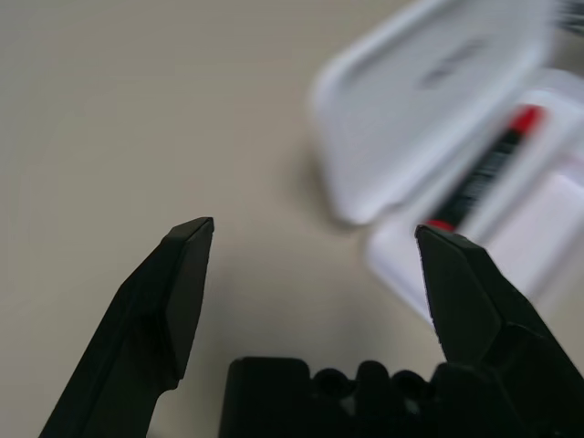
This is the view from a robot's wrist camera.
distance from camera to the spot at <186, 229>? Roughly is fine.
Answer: 11 centimeters
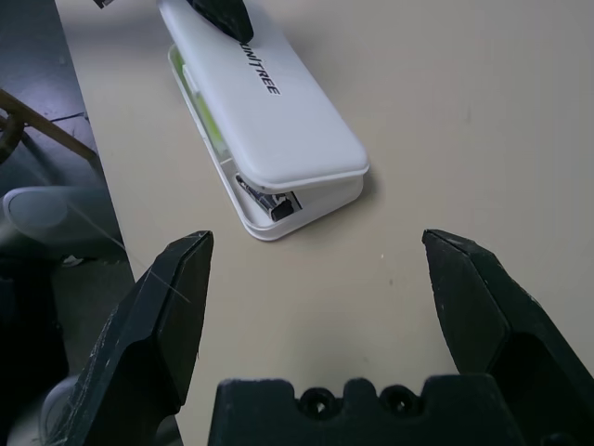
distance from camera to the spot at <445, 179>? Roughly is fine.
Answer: 24 centimeters
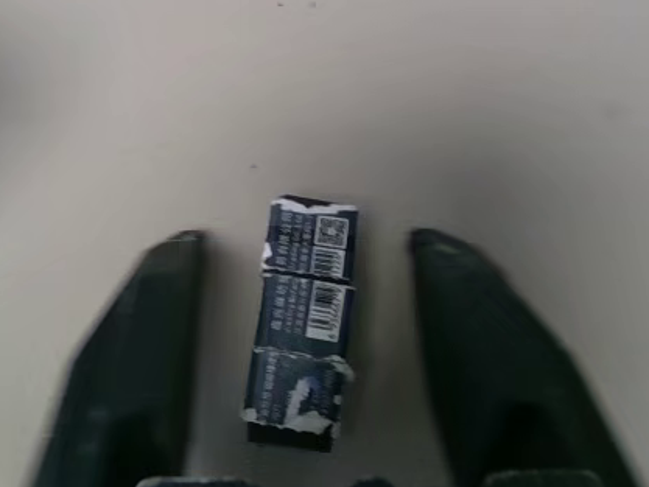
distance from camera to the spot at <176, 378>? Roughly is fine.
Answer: 9 centimeters
